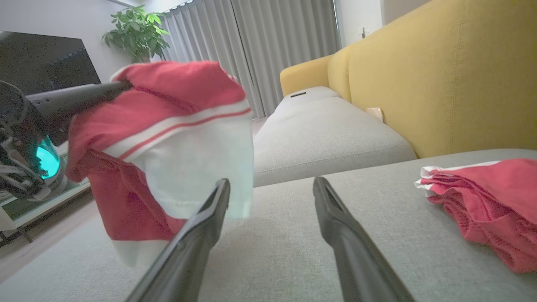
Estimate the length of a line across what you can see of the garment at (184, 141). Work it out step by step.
Actual span ≈ 17.7 cm
Edges: (92, 188), (250, 109)
Span in pixels = √((250 − 92)² + (188 − 109)²) = 177 px
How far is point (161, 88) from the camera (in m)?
0.186
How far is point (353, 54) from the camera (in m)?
1.270
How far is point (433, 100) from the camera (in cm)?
48.5
